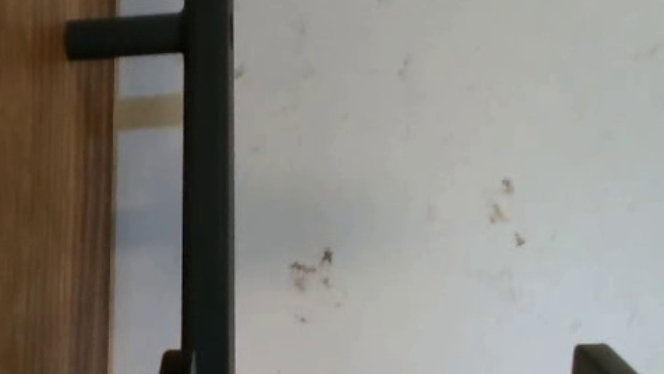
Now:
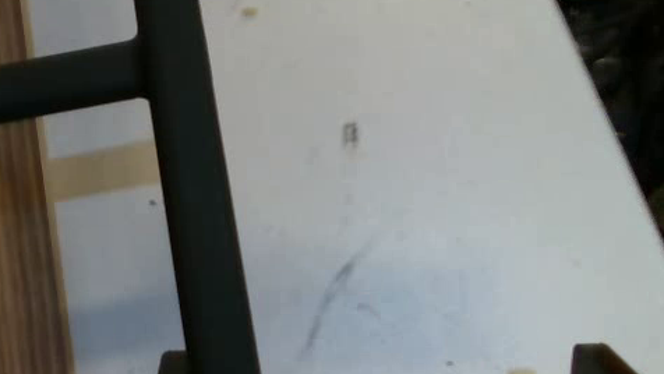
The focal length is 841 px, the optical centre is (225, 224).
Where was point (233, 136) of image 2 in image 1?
out of view
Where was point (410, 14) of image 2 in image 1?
out of view
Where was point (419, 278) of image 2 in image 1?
out of view
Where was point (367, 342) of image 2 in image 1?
out of view
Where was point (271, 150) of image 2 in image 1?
out of view
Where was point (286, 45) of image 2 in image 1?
out of view
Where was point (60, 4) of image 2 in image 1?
out of view
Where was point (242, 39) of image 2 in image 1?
out of view
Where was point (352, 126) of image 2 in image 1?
out of view
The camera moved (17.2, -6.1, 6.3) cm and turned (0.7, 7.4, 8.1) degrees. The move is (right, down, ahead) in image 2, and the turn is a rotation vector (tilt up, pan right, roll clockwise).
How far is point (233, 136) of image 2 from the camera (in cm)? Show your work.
Same point in image 1: out of view, so can't triangulate
Estimated depth ≈ 25.9 cm
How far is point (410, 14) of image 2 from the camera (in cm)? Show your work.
Same point in image 1: out of view, so can't triangulate
Estimated depth ≈ 26.0 cm
